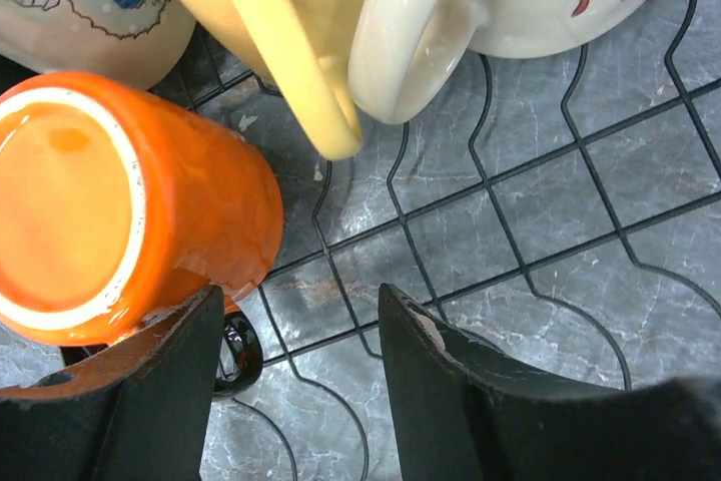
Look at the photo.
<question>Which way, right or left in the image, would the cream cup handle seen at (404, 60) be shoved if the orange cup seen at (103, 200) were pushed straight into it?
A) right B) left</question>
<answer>A</answer>
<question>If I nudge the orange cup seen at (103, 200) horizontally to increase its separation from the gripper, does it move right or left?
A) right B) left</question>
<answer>B</answer>
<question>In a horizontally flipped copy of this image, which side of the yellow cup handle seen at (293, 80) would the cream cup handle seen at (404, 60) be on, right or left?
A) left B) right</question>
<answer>A</answer>
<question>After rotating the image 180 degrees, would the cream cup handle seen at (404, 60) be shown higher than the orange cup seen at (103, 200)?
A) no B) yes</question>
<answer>A</answer>
